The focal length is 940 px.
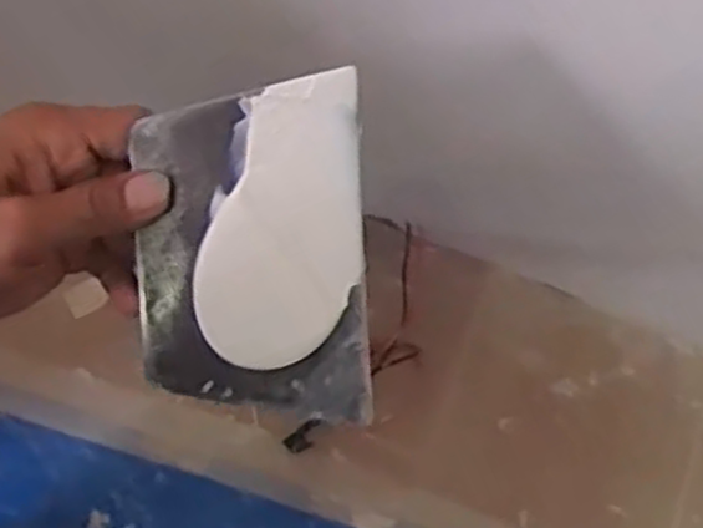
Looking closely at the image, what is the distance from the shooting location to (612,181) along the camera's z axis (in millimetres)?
502

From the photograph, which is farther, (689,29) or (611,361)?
(611,361)

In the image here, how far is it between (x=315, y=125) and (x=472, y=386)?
440mm

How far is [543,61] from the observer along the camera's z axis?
441 millimetres

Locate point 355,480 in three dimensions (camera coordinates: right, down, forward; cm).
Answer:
(0.3, 17.1, 74.6)

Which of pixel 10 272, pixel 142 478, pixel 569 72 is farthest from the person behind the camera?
pixel 142 478

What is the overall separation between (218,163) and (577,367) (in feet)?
1.60

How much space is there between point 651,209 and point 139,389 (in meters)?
0.44

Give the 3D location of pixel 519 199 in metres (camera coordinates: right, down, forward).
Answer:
(0.102, -0.039, 0.574)

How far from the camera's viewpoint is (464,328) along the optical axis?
78.9 centimetres

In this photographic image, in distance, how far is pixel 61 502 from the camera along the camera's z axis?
2.391 feet

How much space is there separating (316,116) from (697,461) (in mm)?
533

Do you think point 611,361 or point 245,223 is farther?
point 611,361

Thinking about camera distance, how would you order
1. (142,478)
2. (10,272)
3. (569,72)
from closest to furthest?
(10,272)
(569,72)
(142,478)

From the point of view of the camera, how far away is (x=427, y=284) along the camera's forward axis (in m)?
0.79

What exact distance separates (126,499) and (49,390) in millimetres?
114

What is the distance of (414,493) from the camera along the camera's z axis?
0.75 m

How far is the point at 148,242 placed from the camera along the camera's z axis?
15.82 inches

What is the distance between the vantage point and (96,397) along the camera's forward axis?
76.7 centimetres

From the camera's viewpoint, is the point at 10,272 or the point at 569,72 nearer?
the point at 10,272

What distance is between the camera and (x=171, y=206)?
39.9 centimetres

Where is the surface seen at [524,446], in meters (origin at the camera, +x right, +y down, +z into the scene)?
(0.141, 0.149, 0.769)

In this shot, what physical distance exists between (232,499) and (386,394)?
0.488ft
